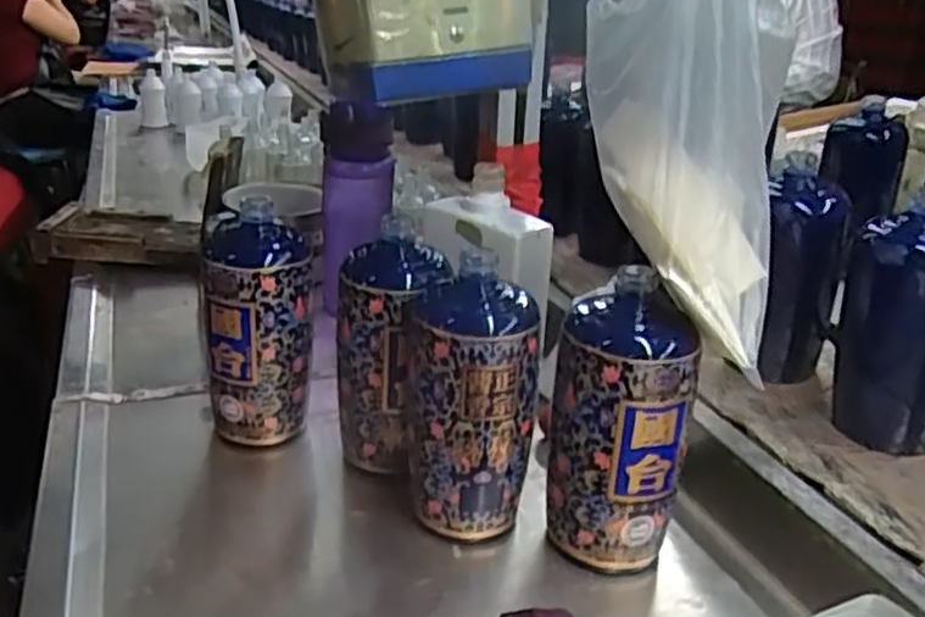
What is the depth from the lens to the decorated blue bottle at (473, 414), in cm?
53.7
